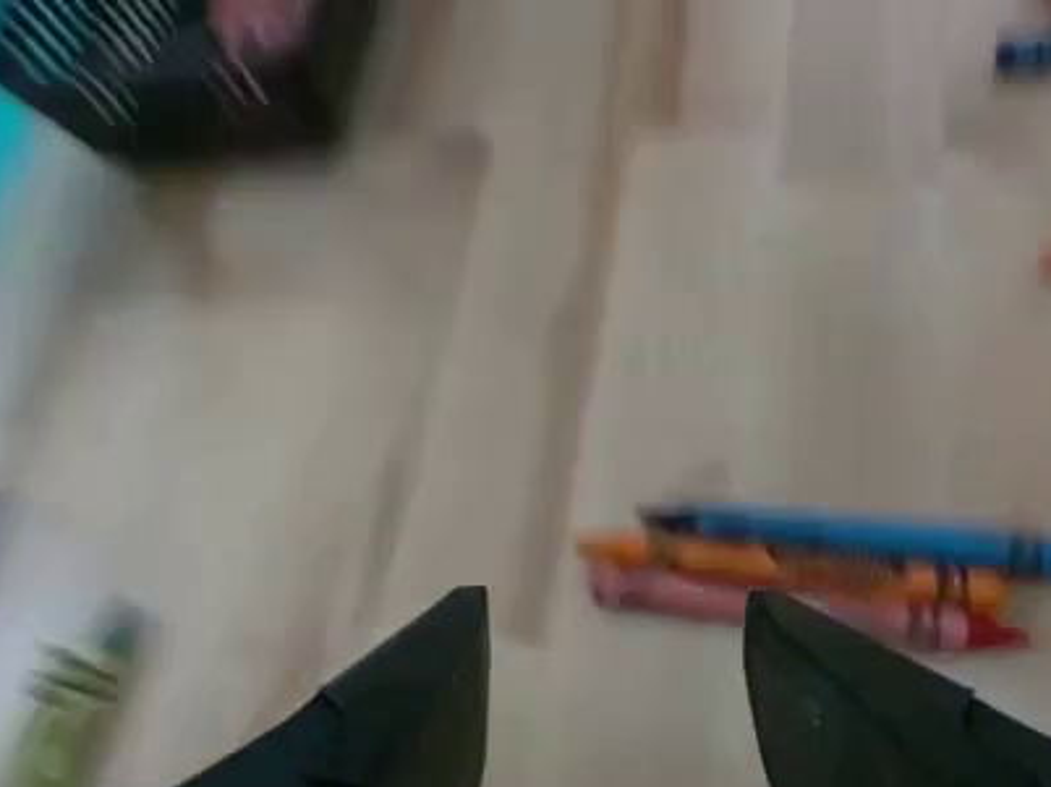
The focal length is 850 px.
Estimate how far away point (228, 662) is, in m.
0.209
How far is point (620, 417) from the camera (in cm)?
21.5
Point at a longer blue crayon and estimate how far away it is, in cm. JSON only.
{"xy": [1026, 552], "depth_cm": 17.6}
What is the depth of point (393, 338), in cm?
23.8
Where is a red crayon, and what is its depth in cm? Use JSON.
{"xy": [631, 589], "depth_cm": 19.1}
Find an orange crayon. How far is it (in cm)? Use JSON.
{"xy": [735, 563], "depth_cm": 18.7}
